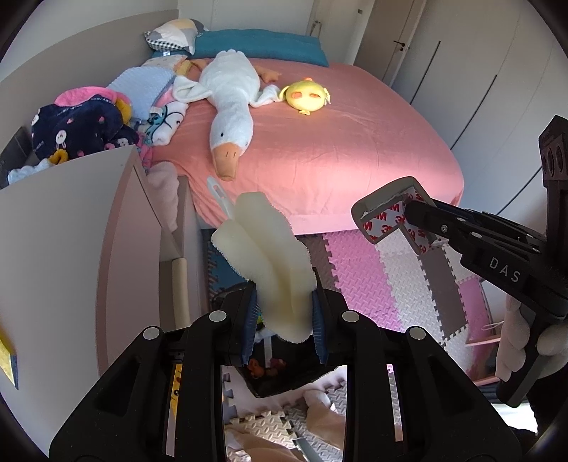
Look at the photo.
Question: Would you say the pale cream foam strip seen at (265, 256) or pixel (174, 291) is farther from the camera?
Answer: Pixel (174, 291).

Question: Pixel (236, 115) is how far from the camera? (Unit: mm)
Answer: About 594 mm.

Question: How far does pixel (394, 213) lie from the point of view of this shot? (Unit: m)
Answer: About 0.151 m.

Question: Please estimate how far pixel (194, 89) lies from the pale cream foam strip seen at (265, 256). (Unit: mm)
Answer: About 886 mm.

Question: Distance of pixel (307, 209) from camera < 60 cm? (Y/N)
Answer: N.

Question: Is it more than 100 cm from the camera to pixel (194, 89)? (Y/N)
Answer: N.

